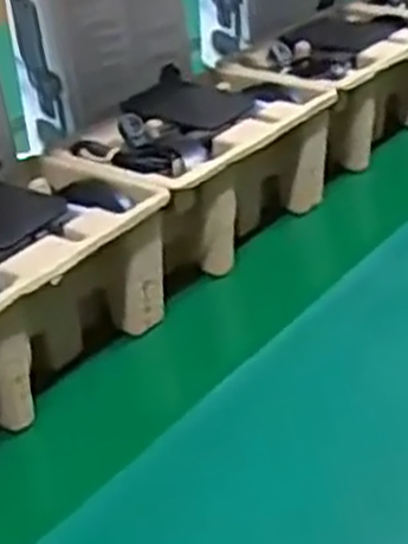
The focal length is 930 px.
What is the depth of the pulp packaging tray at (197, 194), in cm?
79.9
